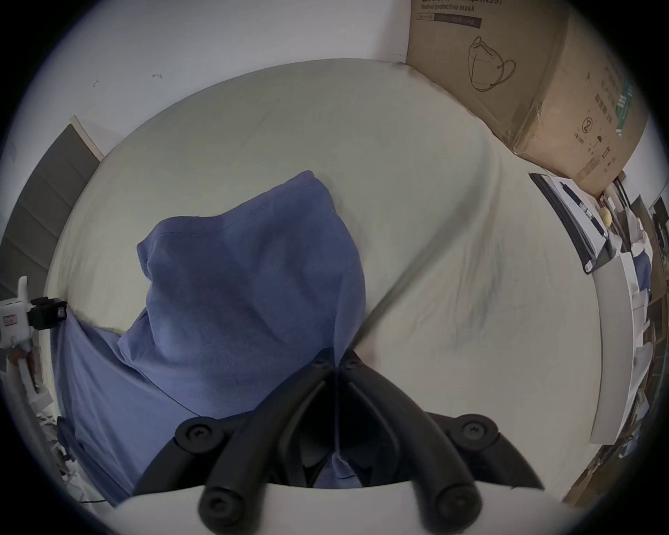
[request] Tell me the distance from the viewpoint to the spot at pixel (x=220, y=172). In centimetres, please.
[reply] 16.6 cm
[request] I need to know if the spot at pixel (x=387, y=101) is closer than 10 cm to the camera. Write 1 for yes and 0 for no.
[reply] 0
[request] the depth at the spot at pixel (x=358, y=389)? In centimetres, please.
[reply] 7.0 cm
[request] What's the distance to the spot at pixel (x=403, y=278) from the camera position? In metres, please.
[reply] 0.118 m
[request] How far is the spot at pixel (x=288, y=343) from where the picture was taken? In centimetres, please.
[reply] 12.2 cm
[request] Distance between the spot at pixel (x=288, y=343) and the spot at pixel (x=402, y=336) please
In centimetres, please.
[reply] 7.1 cm
